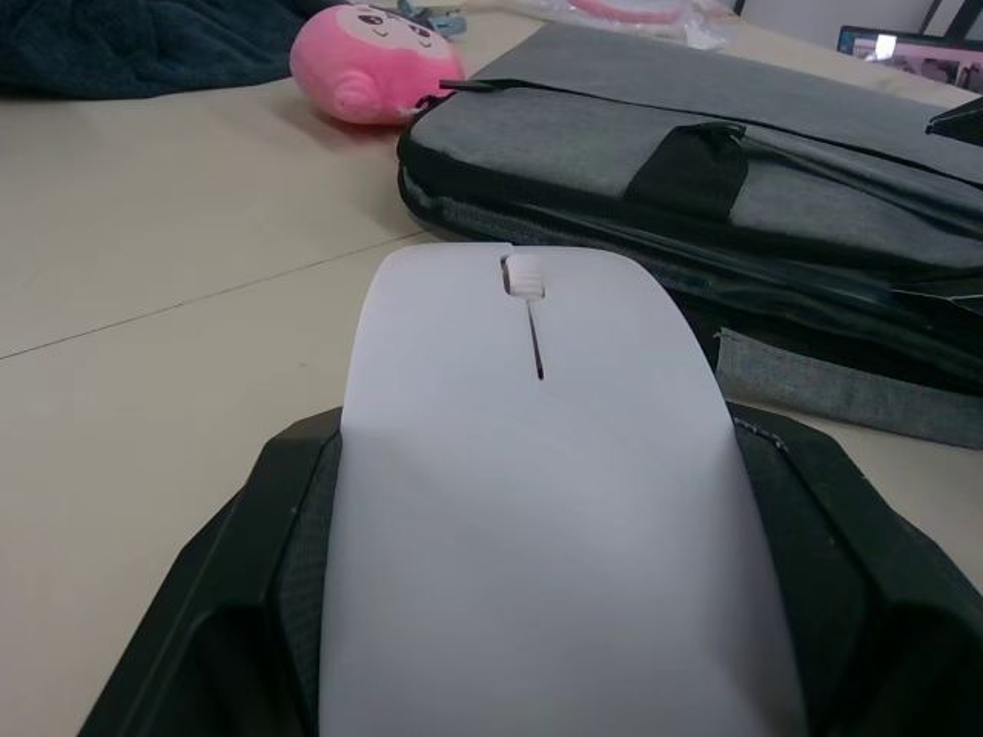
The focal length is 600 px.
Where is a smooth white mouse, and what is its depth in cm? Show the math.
Position in the image: (550, 568)
Opposite edges: (337, 490), (750, 490)
Size in pixels = 750 - 337 = 413 px
Actual size ≈ 5.4 cm
Depth = focal length · actual size / size in pixels = 600 · 5.4 / 413 = 7.8 cm
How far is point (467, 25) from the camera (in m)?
0.53
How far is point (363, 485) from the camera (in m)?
0.08
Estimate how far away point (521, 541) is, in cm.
7.3
